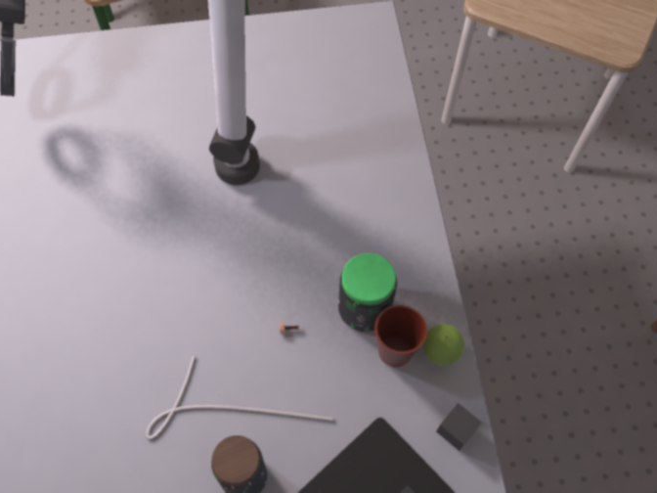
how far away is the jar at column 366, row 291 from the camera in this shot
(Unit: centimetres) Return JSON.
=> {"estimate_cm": 109.9}
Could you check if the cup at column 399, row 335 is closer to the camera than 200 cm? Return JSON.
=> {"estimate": true}
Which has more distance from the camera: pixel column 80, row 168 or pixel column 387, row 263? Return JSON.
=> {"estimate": "pixel column 80, row 168"}
